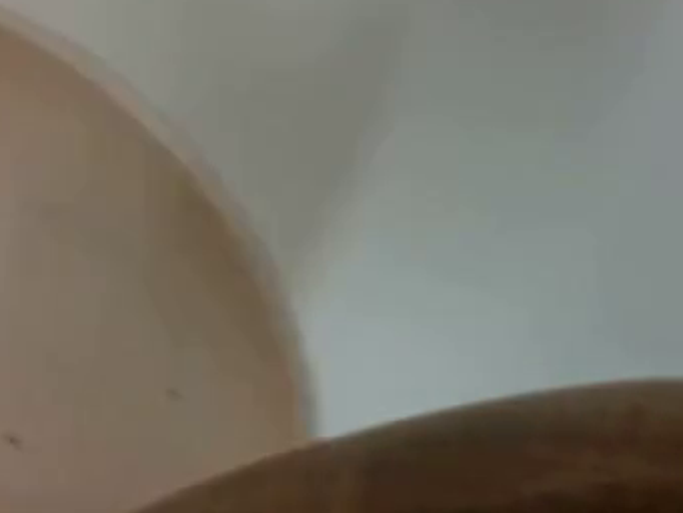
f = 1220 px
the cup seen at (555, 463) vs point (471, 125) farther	point (471, 125)
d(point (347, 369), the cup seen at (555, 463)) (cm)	23.8
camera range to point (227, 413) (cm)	33.7
